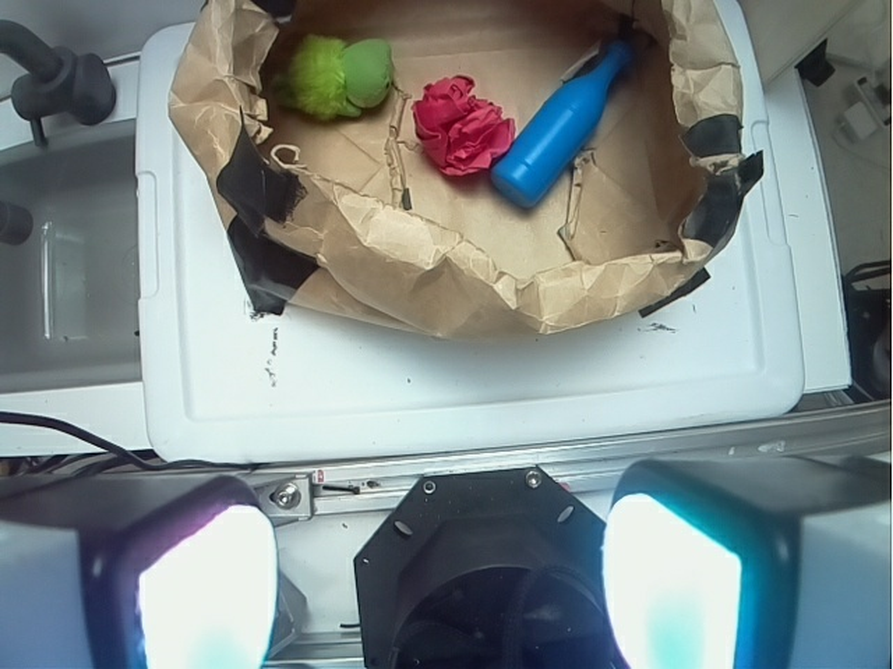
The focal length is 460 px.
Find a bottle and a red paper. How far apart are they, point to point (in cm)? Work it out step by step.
Bottle: at (563, 127), depth: about 26.0 cm
Red paper: at (462, 124), depth: about 25.3 cm
Difference in the image plane: about 5.8 cm
Depth difference = 26.0 - 25.3 = 0.7 cm
Total distance = sqrt(difference in the image plane^2 + depth difference^2) = sqrt(5.8^2 + 0.7^2) = 5.8 cm
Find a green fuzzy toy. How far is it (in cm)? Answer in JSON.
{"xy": [336, 74], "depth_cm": 25.9}
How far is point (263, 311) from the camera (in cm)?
28.4
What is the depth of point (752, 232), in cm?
27.8
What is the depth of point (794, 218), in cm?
27.8
